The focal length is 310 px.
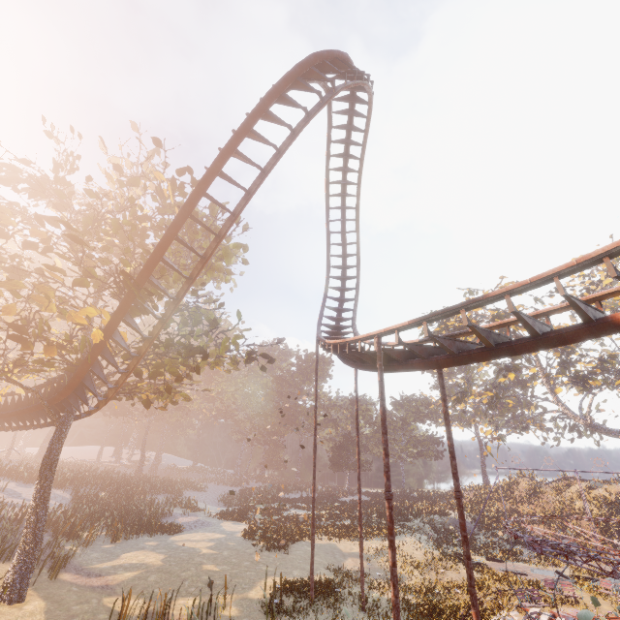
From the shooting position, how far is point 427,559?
19.7 m

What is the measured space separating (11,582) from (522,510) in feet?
149

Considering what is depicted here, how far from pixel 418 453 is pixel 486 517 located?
27.9 metres

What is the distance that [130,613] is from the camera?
1171 centimetres

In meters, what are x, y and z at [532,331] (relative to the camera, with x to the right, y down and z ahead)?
(4.55, 0.45, 6.34)

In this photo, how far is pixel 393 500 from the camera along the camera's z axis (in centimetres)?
4366

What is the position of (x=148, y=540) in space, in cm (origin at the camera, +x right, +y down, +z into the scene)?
(-1090, 1555, 2095)

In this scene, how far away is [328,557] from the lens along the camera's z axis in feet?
64.5

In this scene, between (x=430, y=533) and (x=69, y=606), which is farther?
(x=430, y=533)

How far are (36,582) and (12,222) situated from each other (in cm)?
1436

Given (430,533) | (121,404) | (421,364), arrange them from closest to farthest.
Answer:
(421,364)
(430,533)
(121,404)

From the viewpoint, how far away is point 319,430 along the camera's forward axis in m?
69.6

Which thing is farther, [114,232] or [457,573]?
[457,573]

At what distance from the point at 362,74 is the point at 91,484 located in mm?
43444

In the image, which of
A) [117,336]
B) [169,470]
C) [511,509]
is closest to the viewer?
[117,336]

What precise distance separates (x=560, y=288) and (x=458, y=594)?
19.2 meters

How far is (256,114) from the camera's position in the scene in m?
10.5

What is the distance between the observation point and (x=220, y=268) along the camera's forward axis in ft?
57.3

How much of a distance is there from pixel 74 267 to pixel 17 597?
44502 millimetres

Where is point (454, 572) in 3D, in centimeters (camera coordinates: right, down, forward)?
(886, 1603, 1897)

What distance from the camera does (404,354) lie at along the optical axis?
930 centimetres

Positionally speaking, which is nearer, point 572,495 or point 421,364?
point 421,364

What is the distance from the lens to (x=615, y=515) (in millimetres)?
29266
